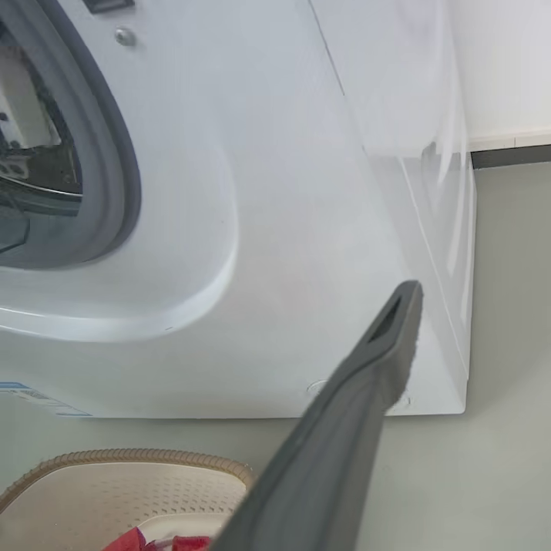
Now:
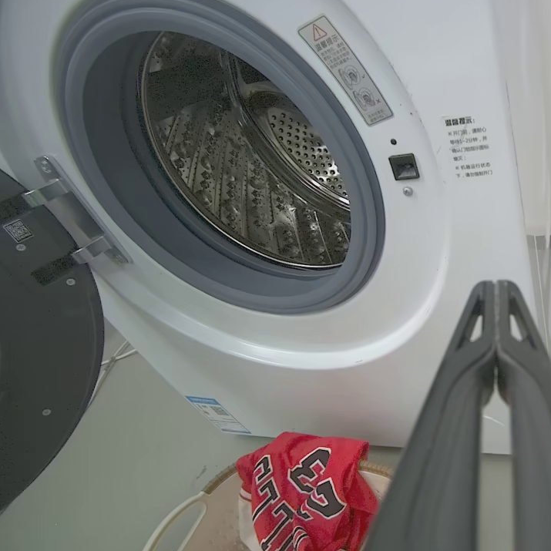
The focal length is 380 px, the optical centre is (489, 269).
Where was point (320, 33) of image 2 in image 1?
out of view
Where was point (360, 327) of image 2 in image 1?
[159, 281]
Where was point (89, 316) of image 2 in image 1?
out of view
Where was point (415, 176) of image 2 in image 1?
[124, 3]
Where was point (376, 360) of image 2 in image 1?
[191, 325]
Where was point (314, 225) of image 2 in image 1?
hidden
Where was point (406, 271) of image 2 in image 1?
[186, 192]
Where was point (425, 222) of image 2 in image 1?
[179, 101]
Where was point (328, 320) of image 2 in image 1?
[109, 273]
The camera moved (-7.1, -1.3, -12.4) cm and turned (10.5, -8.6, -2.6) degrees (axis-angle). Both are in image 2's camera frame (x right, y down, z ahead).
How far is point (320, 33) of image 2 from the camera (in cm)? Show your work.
In image 1: out of view, so can't triangulate
Depth ≈ 27.4 cm
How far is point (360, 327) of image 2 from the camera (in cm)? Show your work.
In image 1: (159, 281)
Lens distortion: too large to triangulate
Depth ≈ 46.8 cm
